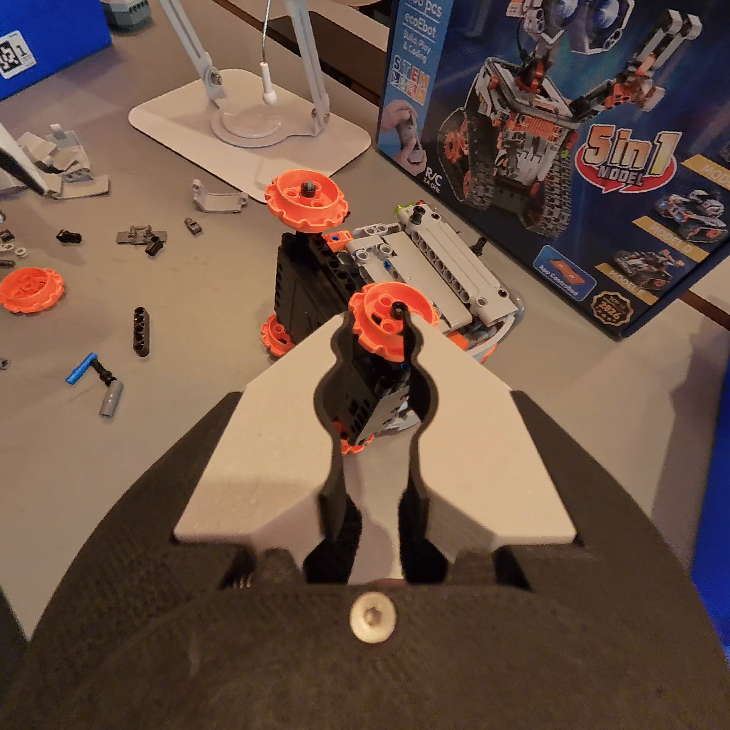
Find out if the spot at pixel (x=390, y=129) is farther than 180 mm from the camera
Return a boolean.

true

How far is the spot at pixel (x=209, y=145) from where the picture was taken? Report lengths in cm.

39.6

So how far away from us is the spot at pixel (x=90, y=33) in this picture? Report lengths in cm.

45.4

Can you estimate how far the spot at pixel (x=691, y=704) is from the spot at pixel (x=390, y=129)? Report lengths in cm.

44.2

